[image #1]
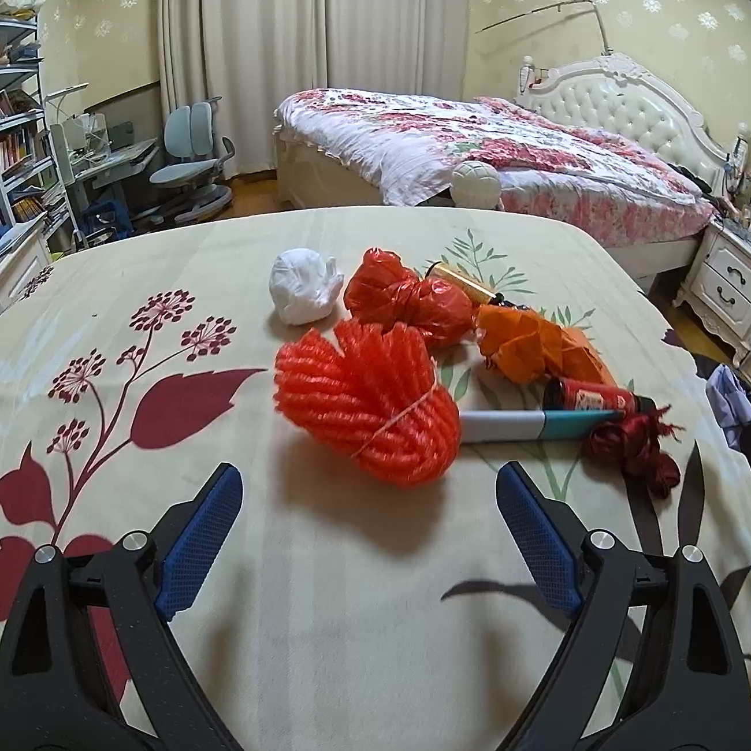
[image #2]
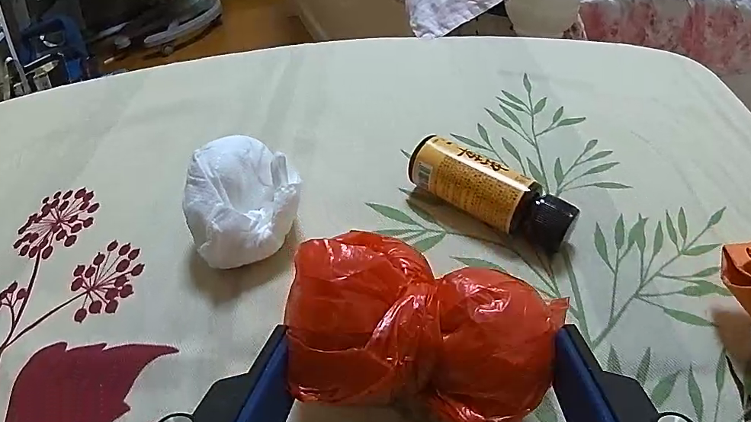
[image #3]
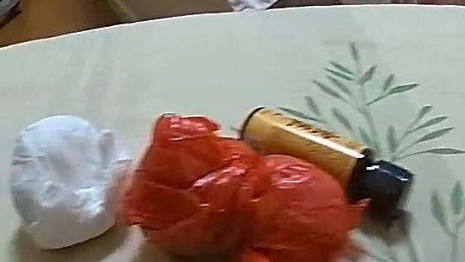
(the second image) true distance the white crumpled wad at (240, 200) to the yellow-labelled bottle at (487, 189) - 9.2 cm.
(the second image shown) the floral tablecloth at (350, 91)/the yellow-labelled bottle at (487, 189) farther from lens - The floral tablecloth.
